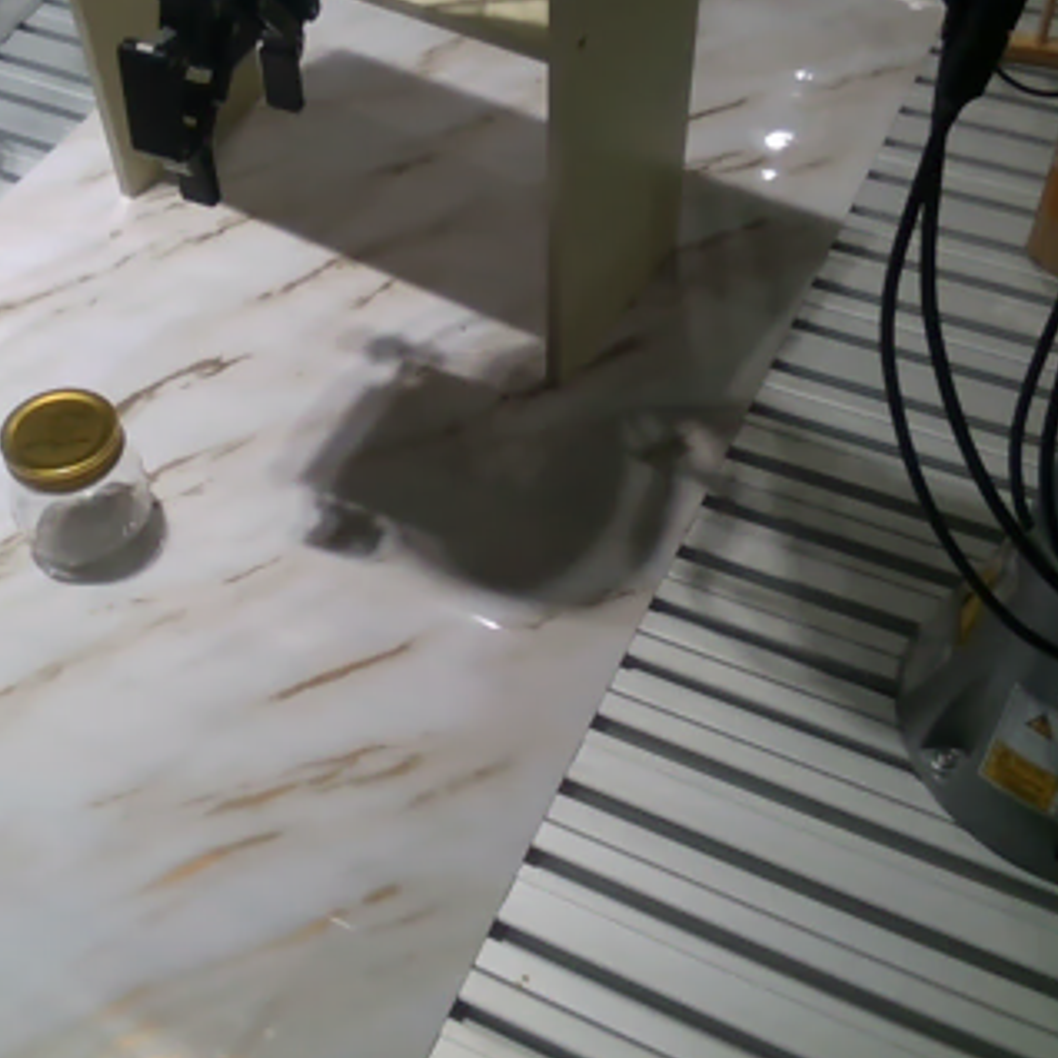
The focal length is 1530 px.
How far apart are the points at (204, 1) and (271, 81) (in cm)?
11.7
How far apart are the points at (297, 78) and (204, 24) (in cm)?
10.6
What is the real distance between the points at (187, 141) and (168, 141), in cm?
2.2
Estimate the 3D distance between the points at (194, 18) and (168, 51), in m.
0.027
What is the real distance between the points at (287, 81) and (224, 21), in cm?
9.5
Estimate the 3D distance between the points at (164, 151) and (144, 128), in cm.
1.6
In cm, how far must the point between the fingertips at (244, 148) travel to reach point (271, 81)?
4.5
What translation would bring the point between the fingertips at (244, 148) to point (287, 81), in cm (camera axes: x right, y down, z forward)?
2.3, -3.9, 0.9
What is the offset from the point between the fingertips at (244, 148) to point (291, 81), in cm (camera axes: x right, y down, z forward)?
2.5, -3.9, 0.8
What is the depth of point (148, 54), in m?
0.727
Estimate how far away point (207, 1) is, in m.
0.744
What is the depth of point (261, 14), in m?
0.780
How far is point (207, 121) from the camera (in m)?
0.775
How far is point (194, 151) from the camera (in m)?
0.782
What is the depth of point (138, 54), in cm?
72.9
